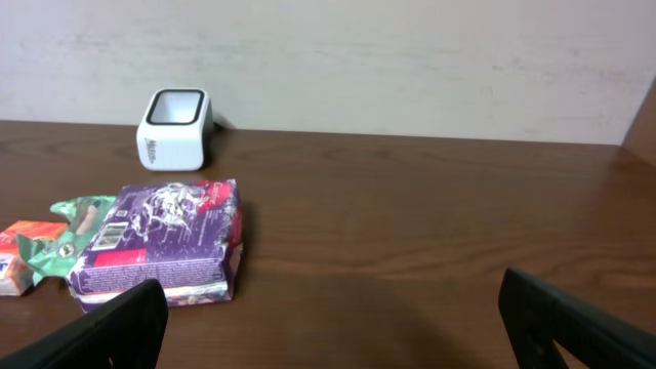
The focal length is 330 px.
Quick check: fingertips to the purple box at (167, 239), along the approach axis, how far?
153 millimeters from the fingertips.

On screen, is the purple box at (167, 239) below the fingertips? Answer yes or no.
No.

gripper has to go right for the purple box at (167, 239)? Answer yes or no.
no

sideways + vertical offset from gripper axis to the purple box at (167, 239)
It's 129 millimeters left and 82 millimeters down in the gripper's frame.

